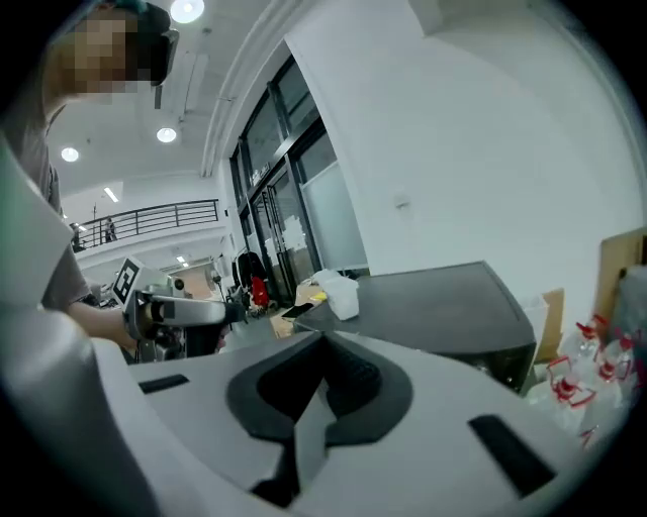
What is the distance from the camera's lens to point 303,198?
6.617ft

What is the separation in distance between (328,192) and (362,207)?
29.97 inches

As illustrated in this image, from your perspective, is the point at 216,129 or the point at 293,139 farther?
the point at 216,129

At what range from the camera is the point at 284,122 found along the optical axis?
79.21 inches

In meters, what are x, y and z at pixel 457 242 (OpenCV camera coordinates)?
(0.808, -0.076, 0.738)

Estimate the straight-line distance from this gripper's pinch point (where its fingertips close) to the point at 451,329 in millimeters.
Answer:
277

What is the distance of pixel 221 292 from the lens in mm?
3376

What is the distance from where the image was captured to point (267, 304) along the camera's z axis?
2.91 m

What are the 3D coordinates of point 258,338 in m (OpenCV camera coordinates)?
(-0.973, 1.260, 2.032)

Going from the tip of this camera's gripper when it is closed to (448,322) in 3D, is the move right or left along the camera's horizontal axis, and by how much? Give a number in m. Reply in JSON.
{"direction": "right", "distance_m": 0.253}

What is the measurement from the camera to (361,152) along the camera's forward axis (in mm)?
1004

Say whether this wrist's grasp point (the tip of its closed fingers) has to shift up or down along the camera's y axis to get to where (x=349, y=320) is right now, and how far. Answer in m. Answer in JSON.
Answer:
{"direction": "down", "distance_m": 0.123}

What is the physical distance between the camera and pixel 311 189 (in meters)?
1.91

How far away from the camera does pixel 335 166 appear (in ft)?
5.17

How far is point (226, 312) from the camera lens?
0.14 meters

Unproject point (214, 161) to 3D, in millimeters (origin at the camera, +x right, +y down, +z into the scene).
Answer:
(-3285, -2881, 3622)

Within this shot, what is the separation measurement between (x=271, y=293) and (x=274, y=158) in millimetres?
2584

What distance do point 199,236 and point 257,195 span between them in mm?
2489

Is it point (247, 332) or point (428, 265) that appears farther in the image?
point (247, 332)

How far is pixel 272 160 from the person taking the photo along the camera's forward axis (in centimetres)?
217.4

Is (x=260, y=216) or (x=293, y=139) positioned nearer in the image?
(x=293, y=139)

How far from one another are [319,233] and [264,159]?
2.04 metres

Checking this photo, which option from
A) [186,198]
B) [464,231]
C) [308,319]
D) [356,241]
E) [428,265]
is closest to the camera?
[308,319]

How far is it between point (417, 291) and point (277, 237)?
2.47 meters

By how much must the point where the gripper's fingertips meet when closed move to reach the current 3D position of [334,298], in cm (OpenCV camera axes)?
(3.7, 6.1, 28.8)

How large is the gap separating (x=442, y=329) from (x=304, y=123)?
2298 mm

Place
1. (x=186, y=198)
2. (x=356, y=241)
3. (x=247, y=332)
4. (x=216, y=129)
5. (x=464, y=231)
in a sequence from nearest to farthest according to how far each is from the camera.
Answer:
(x=464, y=231), (x=356, y=241), (x=247, y=332), (x=216, y=129), (x=186, y=198)
